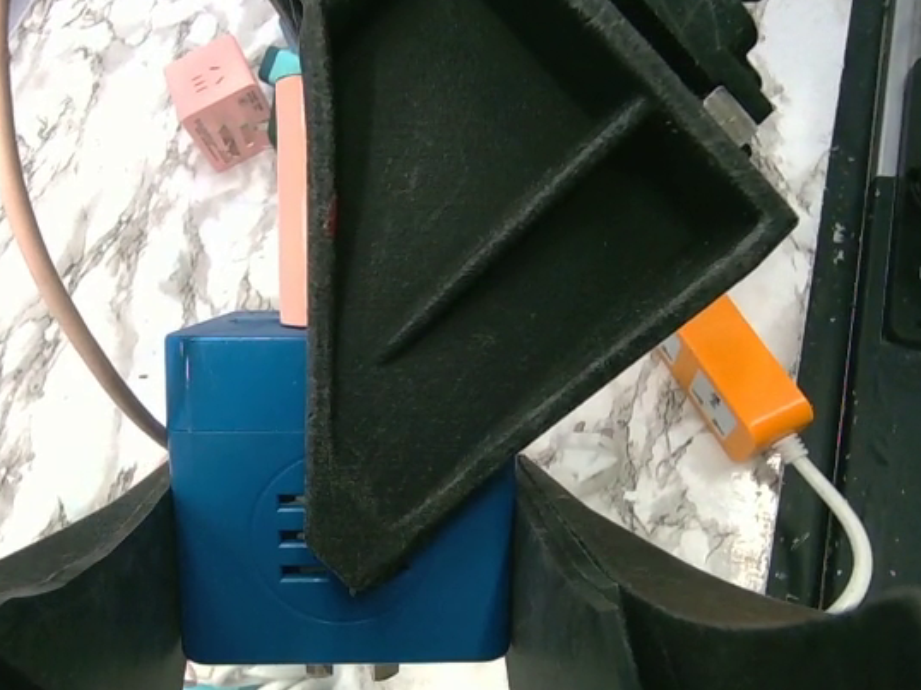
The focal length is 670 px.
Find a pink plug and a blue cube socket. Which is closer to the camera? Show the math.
Pink plug: at (216, 91), depth: about 46.6 cm
Blue cube socket: at (261, 601), depth: about 11.4 cm
Comparison: 11.4 < 46.6
Closer to the camera: blue cube socket
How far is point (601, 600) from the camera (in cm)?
7.4
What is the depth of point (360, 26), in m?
0.087
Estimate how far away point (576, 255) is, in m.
0.094
